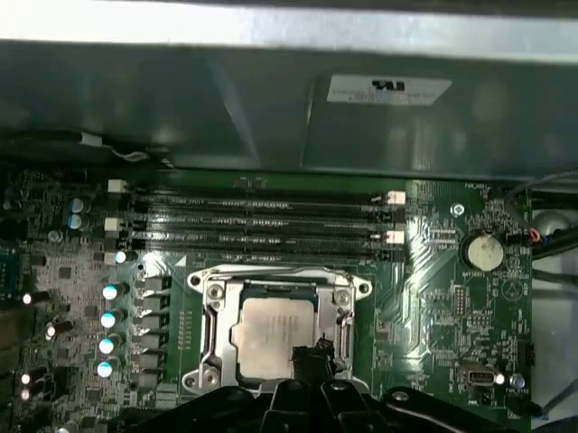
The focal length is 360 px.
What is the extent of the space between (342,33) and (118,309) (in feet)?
0.650

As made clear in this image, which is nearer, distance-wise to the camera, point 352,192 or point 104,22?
point 104,22

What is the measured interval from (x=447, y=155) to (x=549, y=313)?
137mm

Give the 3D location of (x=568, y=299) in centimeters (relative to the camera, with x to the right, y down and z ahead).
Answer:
(17.3, 4.9, 21.8)

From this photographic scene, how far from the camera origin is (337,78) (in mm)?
88

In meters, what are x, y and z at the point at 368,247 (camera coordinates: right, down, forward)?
(0.046, 0.015, 0.203)

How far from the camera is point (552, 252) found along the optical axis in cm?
21.5

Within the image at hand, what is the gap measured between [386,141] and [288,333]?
0.370 feet

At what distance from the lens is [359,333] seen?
20.2 centimetres

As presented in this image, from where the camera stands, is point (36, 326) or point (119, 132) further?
point (36, 326)

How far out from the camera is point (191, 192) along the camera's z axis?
8.12 inches

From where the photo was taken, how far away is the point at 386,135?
5.38 inches

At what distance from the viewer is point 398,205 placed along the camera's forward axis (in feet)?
0.628

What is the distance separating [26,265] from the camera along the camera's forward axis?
0.205m

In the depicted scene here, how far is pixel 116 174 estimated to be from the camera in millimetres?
207

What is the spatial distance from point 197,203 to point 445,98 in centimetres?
14.6

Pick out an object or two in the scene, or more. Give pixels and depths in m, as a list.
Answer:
- cpu (270, 339): 0.194 m

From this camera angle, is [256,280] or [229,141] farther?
[256,280]
